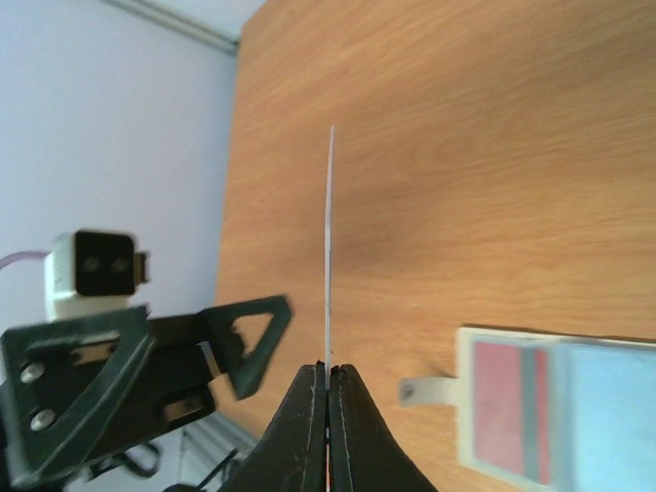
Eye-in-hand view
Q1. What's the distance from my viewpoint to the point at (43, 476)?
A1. The range from the camera to the point at (43, 476) is 16.1 centimeters.

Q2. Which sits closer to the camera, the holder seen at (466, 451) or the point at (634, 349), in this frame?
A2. Measured from the camera, the closer of the holder seen at (466, 451) and the point at (634, 349) is the point at (634, 349).

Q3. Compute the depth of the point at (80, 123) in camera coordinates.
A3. The point at (80, 123) lies at roughly 65.7 centimeters from the camera.

